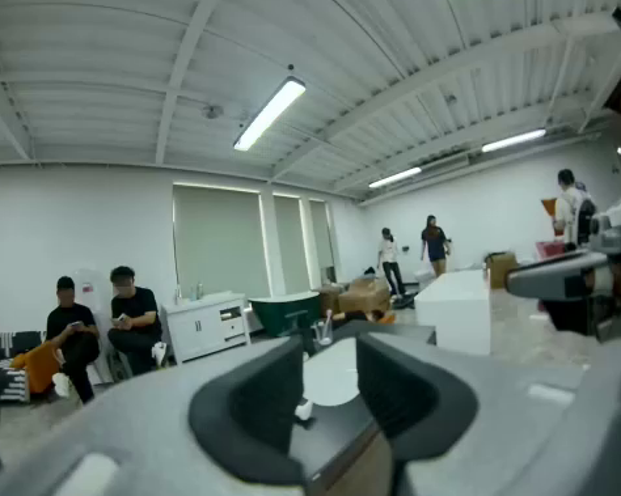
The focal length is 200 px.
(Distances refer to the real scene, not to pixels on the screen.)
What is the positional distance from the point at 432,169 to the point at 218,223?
434.1 cm

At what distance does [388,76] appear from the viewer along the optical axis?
1.54 m

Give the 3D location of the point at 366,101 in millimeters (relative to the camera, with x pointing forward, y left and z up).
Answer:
(1908, -629, 1706)

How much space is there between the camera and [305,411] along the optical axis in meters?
0.40

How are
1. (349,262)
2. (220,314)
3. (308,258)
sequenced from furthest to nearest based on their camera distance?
(349,262)
(308,258)
(220,314)

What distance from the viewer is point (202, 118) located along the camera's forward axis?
183.5 centimetres

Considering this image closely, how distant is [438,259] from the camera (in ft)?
11.87

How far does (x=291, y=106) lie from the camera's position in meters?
1.93

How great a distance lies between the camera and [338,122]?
7.344ft

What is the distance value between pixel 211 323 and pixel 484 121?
4.92 metres

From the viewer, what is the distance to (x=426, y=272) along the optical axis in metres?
3.85

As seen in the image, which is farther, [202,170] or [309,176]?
[309,176]

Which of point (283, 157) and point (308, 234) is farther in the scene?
point (308, 234)

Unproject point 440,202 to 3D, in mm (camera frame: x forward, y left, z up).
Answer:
(3986, -3020, 1051)

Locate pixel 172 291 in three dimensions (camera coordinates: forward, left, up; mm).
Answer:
(2396, 1877, -599)

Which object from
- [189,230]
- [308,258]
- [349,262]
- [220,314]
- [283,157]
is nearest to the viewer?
[220,314]

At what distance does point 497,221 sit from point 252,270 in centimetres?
495.7

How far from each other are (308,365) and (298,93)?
6.185 feet

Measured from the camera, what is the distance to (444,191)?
389.3 cm

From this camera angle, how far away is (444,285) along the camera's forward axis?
206.7 cm

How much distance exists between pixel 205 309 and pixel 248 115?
2.24 metres

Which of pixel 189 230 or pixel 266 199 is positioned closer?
pixel 189 230

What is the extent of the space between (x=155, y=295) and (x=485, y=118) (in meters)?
5.48
